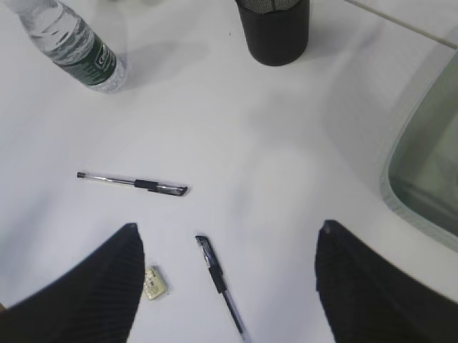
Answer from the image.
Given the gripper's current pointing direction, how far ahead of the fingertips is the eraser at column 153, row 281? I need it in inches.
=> 8.2 inches
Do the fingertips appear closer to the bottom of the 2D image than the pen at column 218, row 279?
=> no
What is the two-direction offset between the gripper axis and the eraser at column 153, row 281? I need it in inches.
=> left 3.2 inches and down 8.7 inches
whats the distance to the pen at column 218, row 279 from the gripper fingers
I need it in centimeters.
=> 29.4 centimeters
